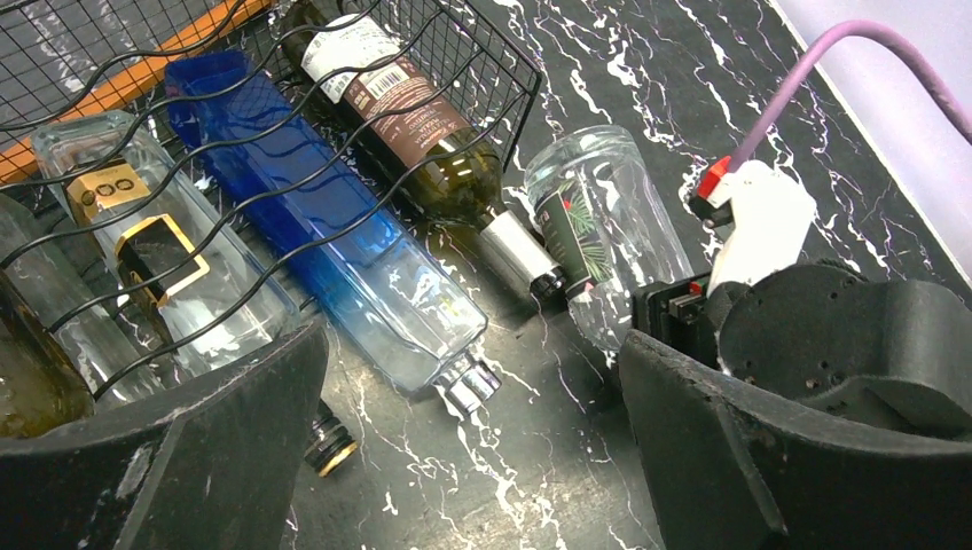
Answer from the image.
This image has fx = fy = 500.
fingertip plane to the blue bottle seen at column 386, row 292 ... 11.1 cm
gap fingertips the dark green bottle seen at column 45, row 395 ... 17.7 cm
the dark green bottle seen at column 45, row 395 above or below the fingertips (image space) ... below
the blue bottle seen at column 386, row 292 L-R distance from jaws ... left: 5.4 cm
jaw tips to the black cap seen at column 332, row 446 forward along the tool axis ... 2.9 cm
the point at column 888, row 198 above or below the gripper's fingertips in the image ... above
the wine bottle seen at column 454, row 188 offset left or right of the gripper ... left: 1.4 cm
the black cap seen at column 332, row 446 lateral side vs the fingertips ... left
